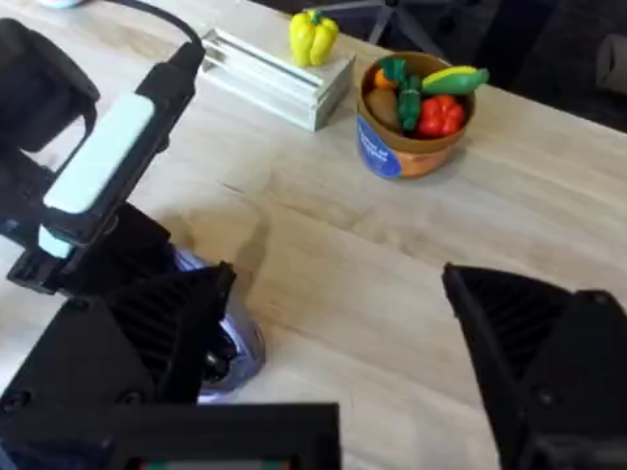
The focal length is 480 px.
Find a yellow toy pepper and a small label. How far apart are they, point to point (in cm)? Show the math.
Yellow toy pepper: pixel (315, 30), depth ≈ 56.9 cm
Small label: pixel (375, 152), depth ≈ 56.5 cm
Difference across the image ≈ 16.2 cm
Depth difference = 56.9 - 56.5 = 0.4 cm
Total distance = sqrt(difference across the image^2 + depth difference^2) = sqrt(16.2^2 + 0.4^2) = 16.2 cm
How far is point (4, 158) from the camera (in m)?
0.302
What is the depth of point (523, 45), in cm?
146.6
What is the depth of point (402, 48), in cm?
180.0
